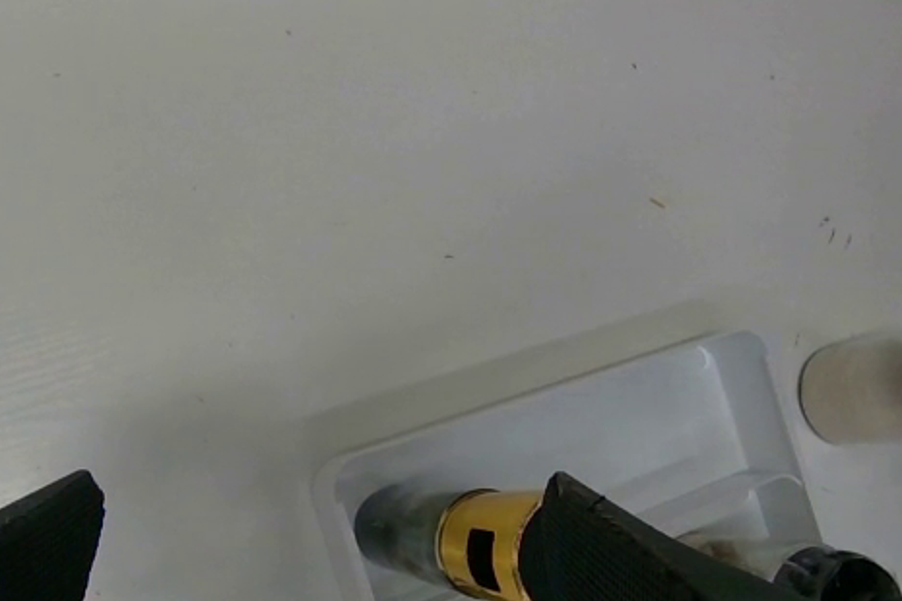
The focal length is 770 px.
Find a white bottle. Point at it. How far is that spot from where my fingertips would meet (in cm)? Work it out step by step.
Where the fingertips would meet: at (316, 484), depth ≈ 14.9 cm
White bottle: at (862, 382), depth ≈ 44.6 cm
Forward = object depth - fingertip depth = 44.6 - 14.9 = 29.7 cm
Right of the fingertips ≈ 31.0 cm
Down from the fingertips ≈ -2.6 cm
Straight-line distance = sqrt(forward^2 + right^2 + down^2) = sqrt(29.7^2 + 31.0^2 + (-2.6)^2) = 43.0 cm
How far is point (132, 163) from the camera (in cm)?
38.1
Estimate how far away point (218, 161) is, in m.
0.394
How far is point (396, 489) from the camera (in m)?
0.396
